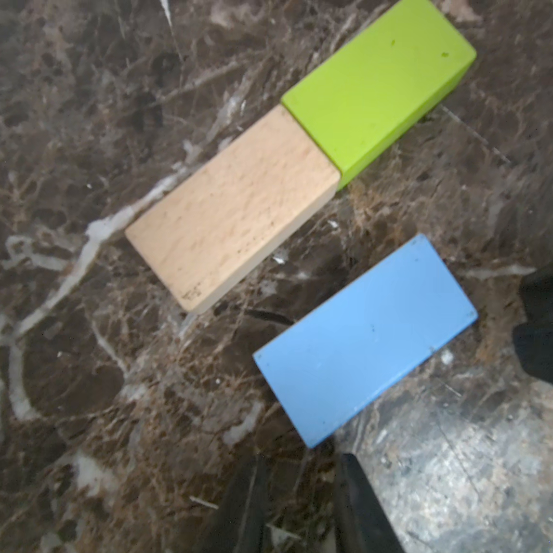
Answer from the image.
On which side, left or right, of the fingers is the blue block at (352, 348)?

right

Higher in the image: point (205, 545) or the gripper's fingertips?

the gripper's fingertips

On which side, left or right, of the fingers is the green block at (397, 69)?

right

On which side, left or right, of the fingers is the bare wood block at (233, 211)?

left

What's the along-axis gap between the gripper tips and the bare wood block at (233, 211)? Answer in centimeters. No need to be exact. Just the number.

3

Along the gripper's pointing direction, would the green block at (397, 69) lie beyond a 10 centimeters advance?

no

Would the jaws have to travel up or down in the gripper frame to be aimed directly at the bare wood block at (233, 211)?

up

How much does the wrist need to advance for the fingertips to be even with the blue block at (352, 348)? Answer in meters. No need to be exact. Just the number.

0.01

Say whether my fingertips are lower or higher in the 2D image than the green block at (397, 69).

lower

